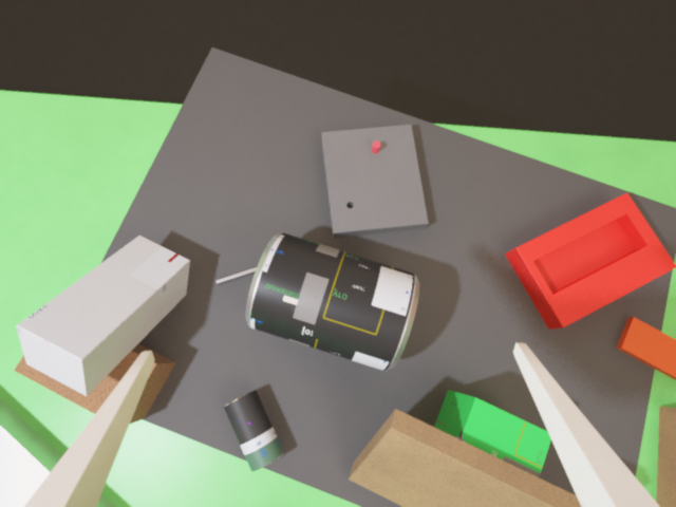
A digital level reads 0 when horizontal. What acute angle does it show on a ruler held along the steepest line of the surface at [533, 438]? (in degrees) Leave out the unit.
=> 0
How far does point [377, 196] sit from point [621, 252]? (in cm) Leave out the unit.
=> 21.3
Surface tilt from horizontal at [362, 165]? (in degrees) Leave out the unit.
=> 0
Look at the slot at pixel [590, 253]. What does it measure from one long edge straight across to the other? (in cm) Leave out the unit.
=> 3.0
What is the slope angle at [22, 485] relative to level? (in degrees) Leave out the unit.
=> 0
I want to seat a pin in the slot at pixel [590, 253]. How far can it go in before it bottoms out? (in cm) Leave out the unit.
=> 1.4
